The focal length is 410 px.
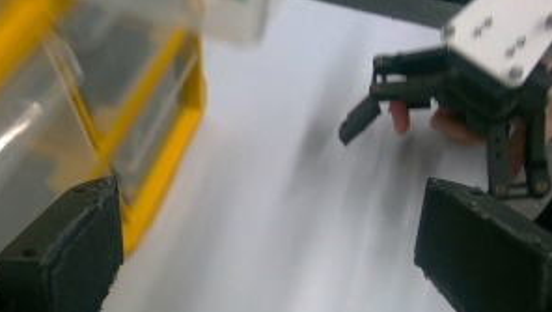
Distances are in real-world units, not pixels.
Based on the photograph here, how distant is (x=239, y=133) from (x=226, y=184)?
0.056 meters

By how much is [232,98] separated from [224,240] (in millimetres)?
151

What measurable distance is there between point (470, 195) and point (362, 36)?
1.376 ft

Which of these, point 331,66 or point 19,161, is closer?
point 19,161

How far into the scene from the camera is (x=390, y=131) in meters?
0.412

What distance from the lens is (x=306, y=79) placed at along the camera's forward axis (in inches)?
17.10

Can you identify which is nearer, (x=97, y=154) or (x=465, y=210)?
(x=465, y=210)

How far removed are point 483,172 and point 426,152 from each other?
0.181 ft

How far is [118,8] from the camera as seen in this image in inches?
5.35

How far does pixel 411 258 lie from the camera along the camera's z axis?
341 mm

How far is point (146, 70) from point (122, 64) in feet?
0.102

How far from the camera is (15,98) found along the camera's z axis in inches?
5.30

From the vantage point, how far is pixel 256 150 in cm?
37.9

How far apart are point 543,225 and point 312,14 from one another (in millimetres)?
386

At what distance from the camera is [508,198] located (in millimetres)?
277

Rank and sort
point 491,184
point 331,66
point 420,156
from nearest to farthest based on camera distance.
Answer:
point 491,184 → point 420,156 → point 331,66

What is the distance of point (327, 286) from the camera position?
1.040ft

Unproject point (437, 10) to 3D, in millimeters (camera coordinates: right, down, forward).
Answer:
(513, -467, 1381)

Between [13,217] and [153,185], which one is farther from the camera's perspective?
[153,185]

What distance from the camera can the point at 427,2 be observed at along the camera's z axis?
4.571 ft

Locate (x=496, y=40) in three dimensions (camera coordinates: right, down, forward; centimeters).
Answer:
(12.5, -6.6, 24.7)

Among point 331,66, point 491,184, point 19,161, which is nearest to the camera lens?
point 19,161

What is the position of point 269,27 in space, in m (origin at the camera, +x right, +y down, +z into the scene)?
(-0.009, -0.146, 0.471)
